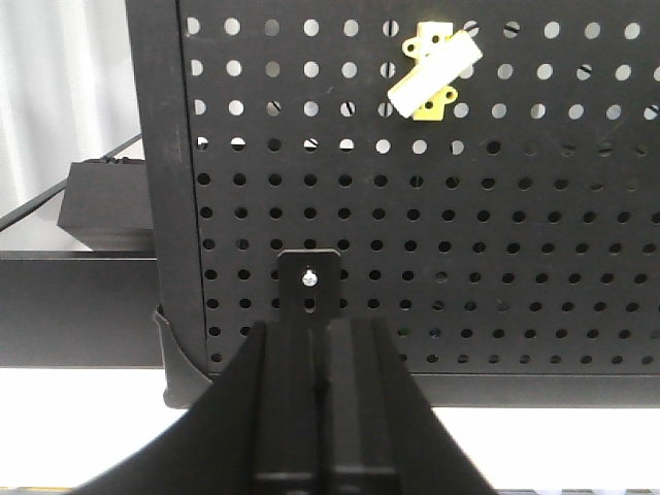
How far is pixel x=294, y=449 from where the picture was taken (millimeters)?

~72mm

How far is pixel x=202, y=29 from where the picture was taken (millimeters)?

~202mm

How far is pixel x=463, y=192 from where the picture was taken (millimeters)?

~227mm

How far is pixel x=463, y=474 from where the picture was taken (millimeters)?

~65mm

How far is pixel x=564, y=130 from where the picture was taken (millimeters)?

~216mm

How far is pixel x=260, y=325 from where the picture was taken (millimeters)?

~106mm

